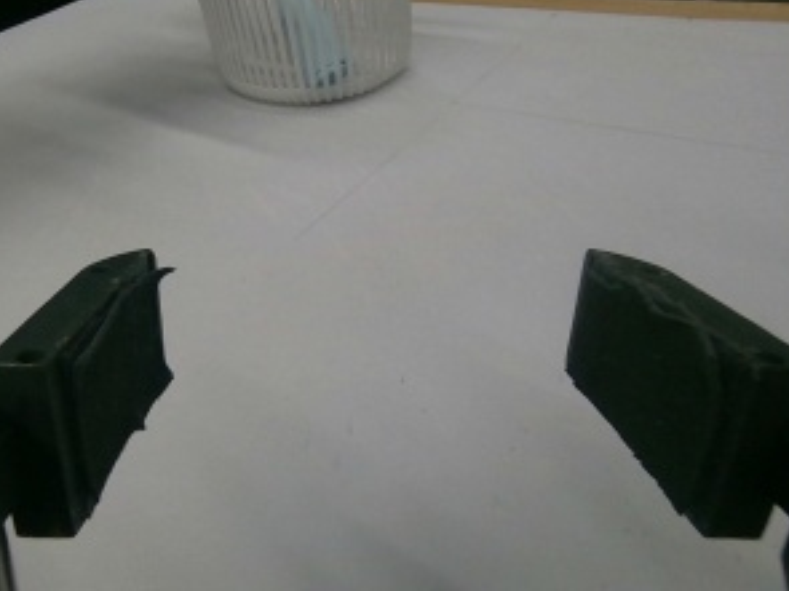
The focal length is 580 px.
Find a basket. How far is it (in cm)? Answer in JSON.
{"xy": [306, 9], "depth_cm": 29.3}
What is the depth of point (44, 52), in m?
0.498
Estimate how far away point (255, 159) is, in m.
0.295
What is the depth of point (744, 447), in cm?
6.8
